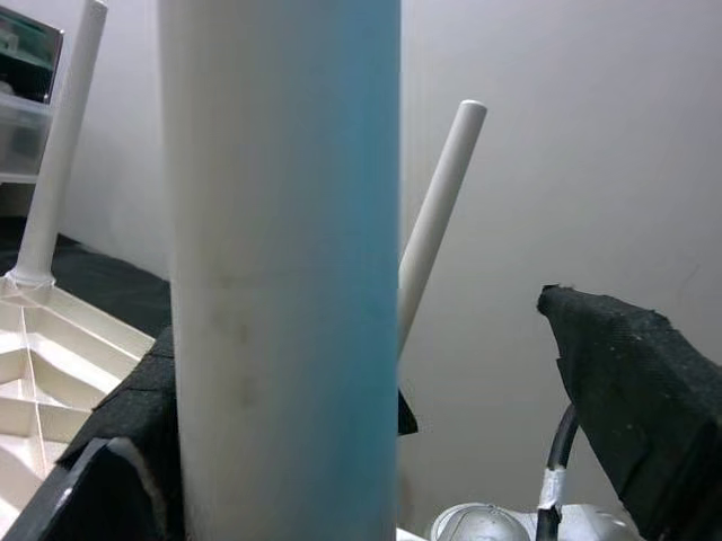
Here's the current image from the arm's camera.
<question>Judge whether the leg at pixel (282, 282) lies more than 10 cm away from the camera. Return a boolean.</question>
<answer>False</answer>
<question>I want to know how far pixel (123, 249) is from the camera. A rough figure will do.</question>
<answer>Pixel (123, 249) has a depth from the camera of 87 cm.</answer>
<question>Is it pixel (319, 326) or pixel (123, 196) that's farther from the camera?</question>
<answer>Ranking pixel (319, 326) and pixel (123, 196) by depth, the farther comes out as pixel (123, 196).</answer>
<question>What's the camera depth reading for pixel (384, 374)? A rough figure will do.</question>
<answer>The distance from the camera to pixel (384, 374) is 7 cm.</answer>
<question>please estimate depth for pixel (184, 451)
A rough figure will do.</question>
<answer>Pixel (184, 451) lies at roughly 6 cm from the camera.</answer>
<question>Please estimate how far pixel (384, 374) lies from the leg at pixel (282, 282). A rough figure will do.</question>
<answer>The direct distance between pixel (384, 374) and the leg at pixel (282, 282) works out to 2 cm.</answer>
